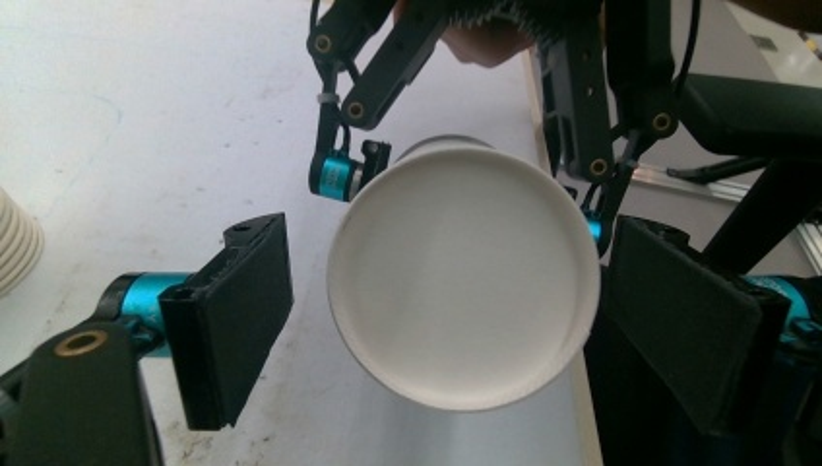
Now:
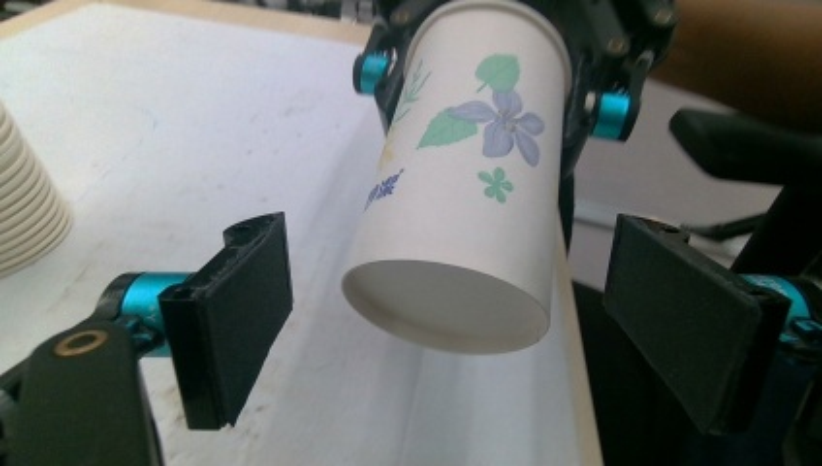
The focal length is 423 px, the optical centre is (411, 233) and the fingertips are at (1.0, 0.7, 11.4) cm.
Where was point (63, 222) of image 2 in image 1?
[32, 244]
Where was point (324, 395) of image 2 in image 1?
[330, 419]
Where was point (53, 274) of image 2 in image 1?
[31, 305]
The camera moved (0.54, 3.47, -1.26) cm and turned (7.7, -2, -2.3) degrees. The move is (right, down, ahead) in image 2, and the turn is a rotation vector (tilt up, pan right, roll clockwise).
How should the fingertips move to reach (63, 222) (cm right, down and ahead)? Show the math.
Same point in image 1: (32, 244)
Lens distortion: small
Without the rotation = (32, 244) rotated by (-7.7, 2, 2.3) degrees = (53, 285)
Parallax in y = 285 - 222 = 63 px
Pixels from centre = 285 - 233 = 52 px
Depth = (focal length * move down - pixels from centre * move ahead) / parallax = (423 * 3.47 - 52 * (-1.26)) / 63 = (1467.81 - (-65.52)) / 63 = 1533.33 / 63 = 24.3 cm
Right of the camera ~ -20.3 cm
Down from the camera ~ -0.6 cm
Offset = (right, down, depth) - fingertips = (-20.3, -0.6, 24.3) - (1.0, 0.7, 11.4) = (-21.3, -1.3, 12.9) cm
Between the fingers? no
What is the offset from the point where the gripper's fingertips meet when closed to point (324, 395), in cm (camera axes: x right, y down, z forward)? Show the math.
Same point in image 1: (330, 419)
Lens distortion: small
Without the rotation = (330, 419) rotated by (-7.7, 2, 2.3) degrees = (331, 487)
Parallax in y = 487 - 395 = 92 px
Pixels from centre = 487 - 233 = 254 px
Depth = (focal length * move down - pixels from centre * move ahead) / parallax = (423 * 3.47 - 254 * (-1.26)) / 92 = (1467.81 - (-320.04)) / 92 = 1787.85 / 92 = 19.4 cm
Right of the camera = (x - centre x) * depth / focal length = (324 - 411) * 19.4 / 423 = -4.0 cm
Down from the camera = (y - centre y) * depth / focal length = (395 - 233) * 19.4 / 423 = 7.4 cm
Offset = (right, down, depth) - fingertips = (-4.0, 7.4, 19.4) - (1.0, 0.7, 11.4) = (-5.0, 6.7, 8.0) cm
Between the fingers? no
